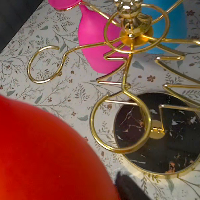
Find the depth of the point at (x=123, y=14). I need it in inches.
9.2 inches
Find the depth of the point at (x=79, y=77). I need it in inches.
24.2 inches
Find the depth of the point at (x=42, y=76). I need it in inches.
25.6 inches
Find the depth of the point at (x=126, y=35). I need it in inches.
10.2 inches
